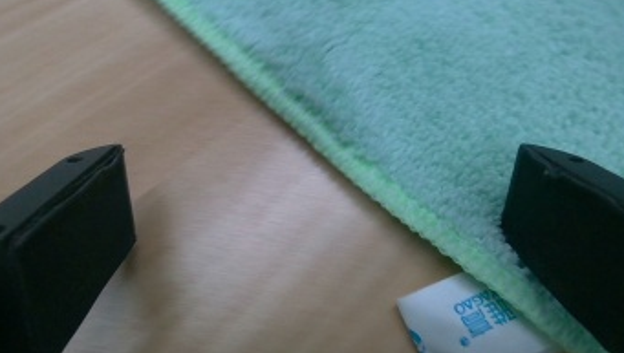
Of pixel (107, 167) and pixel (560, 50), the one nearer the lens is pixel (107, 167).
As for pixel (85, 291) and pixel (387, 139), the farther away is pixel (387, 139).
The estimated depth of pixel (139, 53) from the camera is 12 cm.
From the viewpoint of this photo, pixel (494, 149) is 10 cm away.
The distance of pixel (107, 167) from pixel (494, 149) is about 9 cm.
Along the camera's viewing axis, pixel (401, 317) is 9 cm out.
